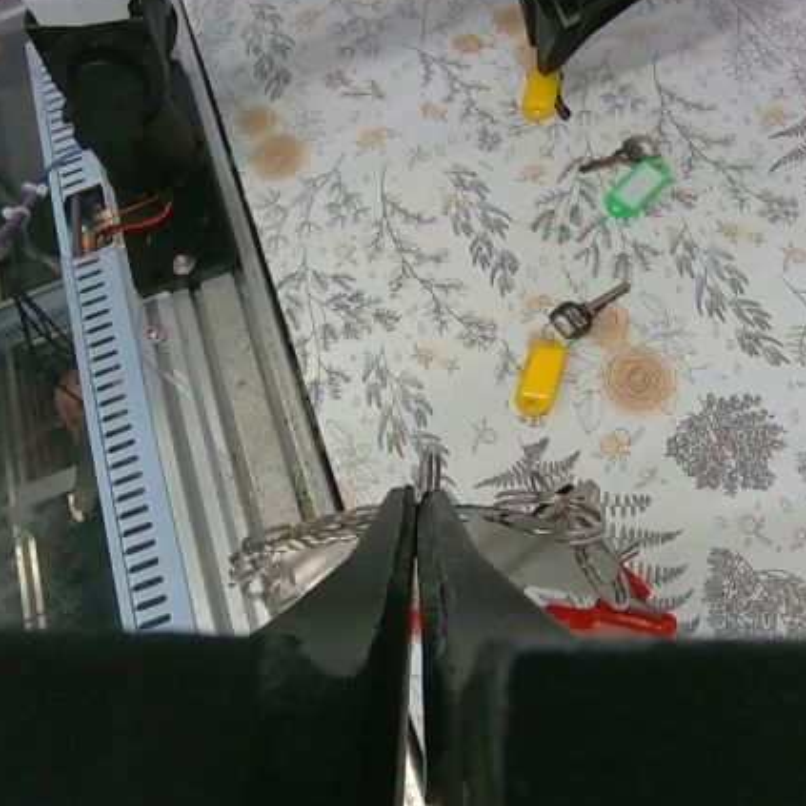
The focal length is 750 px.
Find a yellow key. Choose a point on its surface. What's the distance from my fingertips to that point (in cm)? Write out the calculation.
Where the fingertips would meet: at (420, 502), depth ≈ 14.9 cm
Yellow key: at (545, 357), depth ≈ 42.9 cm
Ahead = object depth - fingertip depth = 42.9 - 14.9 = 28.0 cm
Right of the fingertips ≈ 7.1 cm
Down from the fingertips ≈ -4.8 cm
Total distance = √(ahead² + right² + down²) = √(28.0² + 7.1² + (-4.8)²) = 29.3 cm
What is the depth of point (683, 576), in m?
0.381
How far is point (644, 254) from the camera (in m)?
0.456
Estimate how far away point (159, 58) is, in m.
0.410
